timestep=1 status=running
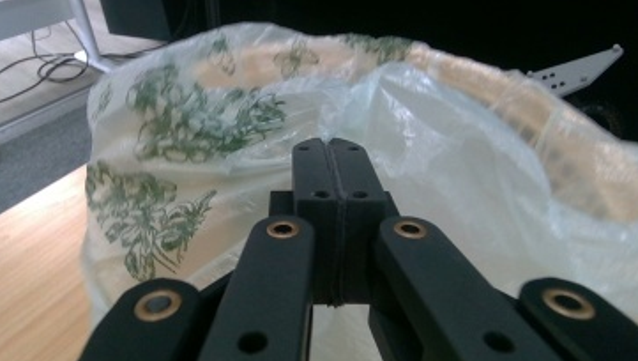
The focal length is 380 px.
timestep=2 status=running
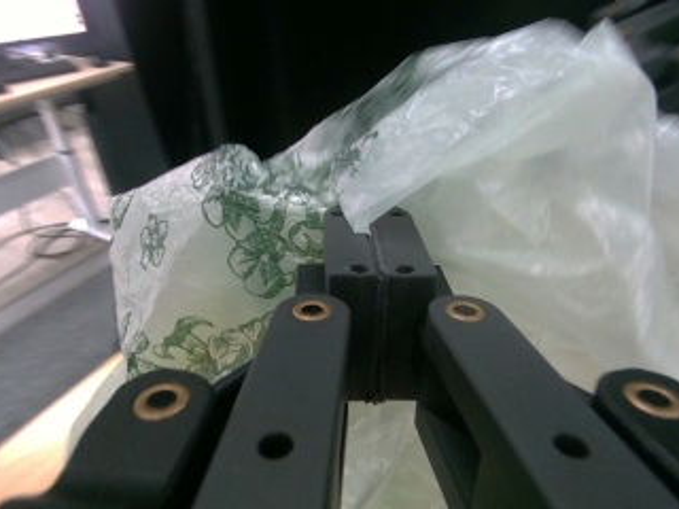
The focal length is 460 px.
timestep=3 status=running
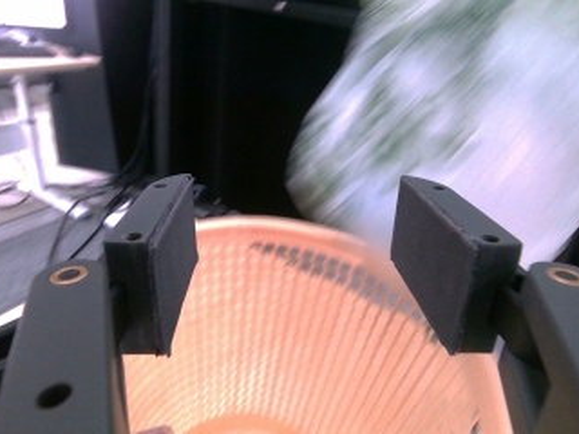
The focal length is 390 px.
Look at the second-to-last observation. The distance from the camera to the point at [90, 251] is 193 centimeters.
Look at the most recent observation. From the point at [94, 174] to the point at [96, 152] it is 34 centimeters.
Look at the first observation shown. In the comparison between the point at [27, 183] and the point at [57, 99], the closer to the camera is the point at [27, 183].
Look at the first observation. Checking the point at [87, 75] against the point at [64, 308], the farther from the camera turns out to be the point at [87, 75].
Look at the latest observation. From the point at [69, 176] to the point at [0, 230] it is 57 centimeters.
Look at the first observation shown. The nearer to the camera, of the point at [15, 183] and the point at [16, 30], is the point at [15, 183].
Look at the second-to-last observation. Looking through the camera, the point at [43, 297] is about 168 centimeters away.
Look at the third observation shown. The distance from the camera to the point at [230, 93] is 165 centimeters.
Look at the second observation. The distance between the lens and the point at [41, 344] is 148 centimeters.
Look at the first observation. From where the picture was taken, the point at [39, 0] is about 160 centimeters away.
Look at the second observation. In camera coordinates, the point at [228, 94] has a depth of 161 centimeters.
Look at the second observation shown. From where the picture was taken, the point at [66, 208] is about 224 centimeters away.
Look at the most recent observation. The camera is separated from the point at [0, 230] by 166 centimeters.
